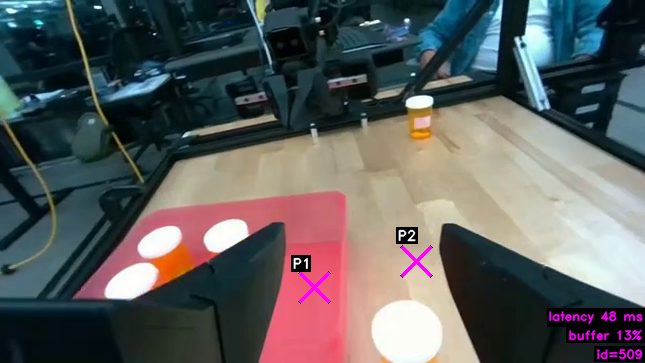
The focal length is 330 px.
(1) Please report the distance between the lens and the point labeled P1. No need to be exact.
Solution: Approx. 35 centimetres
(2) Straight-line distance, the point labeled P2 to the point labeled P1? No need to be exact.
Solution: Approx. 12 centimetres
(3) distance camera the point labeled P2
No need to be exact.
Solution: Approx. 36 centimetres
